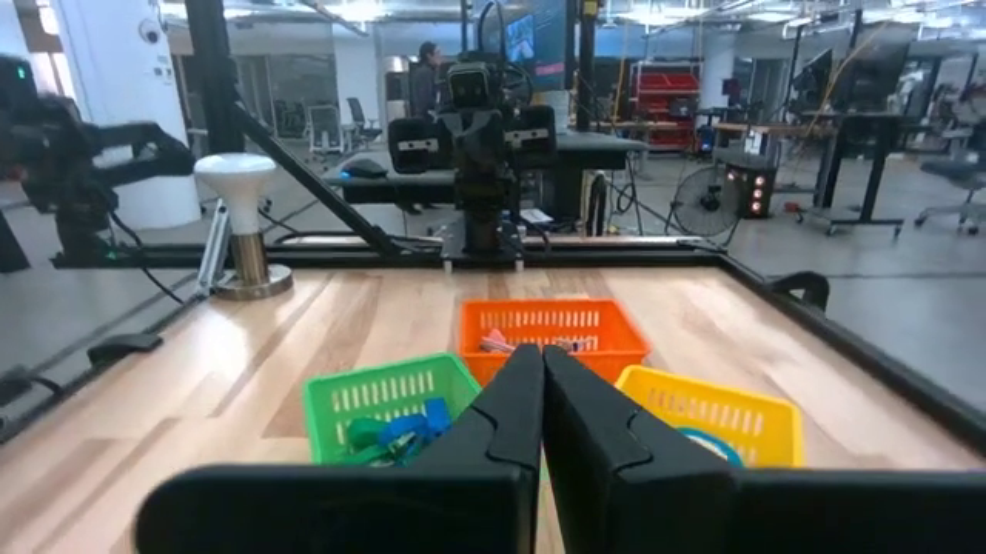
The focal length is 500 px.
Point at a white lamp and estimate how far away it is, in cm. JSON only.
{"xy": [234, 174], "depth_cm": 59.0}
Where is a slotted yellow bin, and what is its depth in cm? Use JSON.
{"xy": [755, 420], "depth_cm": 33.1}
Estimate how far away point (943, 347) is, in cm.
196.0
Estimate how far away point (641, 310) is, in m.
0.614
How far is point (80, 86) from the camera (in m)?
2.970
